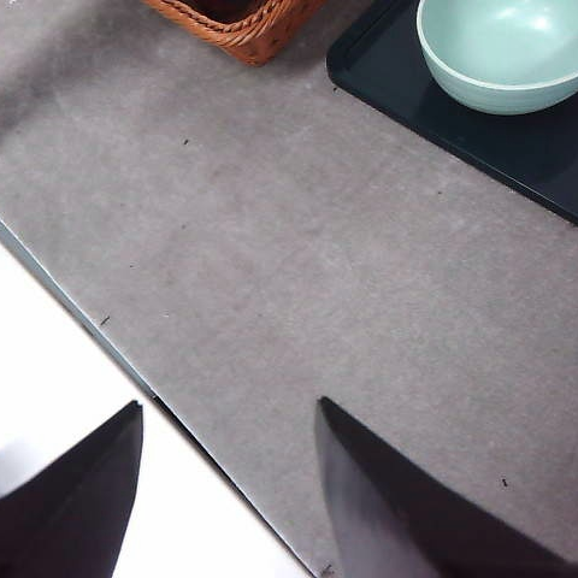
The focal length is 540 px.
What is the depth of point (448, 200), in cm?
35.6
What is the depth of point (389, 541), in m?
0.080
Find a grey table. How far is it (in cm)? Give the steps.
Pixel: (313, 277)
Endpoints: (137, 373), (405, 129)
Apparent size = sqrt((405 - 137)^2 + (373 - 129)^2) = 362 px
True size: about 25.4 cm
Depth = focal length * true size / apparent size = 540 * 25.4 / 362 = 37.9 cm
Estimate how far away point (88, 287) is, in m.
0.414
